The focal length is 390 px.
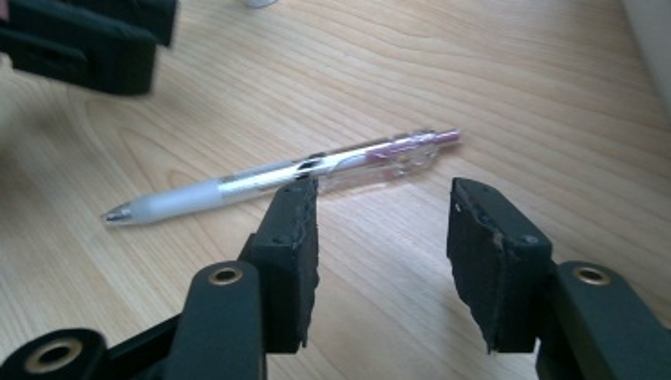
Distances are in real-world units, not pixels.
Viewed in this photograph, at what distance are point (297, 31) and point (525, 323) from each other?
0.192 meters

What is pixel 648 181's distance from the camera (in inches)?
5.04

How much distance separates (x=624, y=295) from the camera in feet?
0.200

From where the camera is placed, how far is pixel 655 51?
14.3 centimetres

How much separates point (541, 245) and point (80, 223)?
0.183 metres

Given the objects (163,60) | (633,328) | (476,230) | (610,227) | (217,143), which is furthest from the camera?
(163,60)

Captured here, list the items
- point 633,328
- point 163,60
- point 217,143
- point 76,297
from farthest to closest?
point 163,60 → point 217,143 → point 76,297 → point 633,328

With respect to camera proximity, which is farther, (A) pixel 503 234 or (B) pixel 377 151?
(B) pixel 377 151

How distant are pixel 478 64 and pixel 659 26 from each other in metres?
0.066

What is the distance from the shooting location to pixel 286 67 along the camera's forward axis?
0.663 ft

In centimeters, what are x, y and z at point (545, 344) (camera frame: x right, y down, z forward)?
(3.8, 2.8, 6.9)

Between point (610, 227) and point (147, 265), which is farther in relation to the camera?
point (147, 265)

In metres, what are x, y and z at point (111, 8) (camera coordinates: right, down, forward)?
(-0.094, -0.077, 0.168)

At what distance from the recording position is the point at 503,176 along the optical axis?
0.463 feet

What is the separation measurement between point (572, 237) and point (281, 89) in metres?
0.141

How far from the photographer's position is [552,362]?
66mm

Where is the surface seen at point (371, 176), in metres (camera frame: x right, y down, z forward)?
(0.014, -0.005, 0.154)

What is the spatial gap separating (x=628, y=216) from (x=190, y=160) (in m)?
0.173

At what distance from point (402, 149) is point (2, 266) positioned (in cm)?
17.6

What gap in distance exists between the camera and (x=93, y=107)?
221 millimetres

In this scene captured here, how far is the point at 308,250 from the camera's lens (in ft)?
0.265

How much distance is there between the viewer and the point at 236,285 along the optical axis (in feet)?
0.219
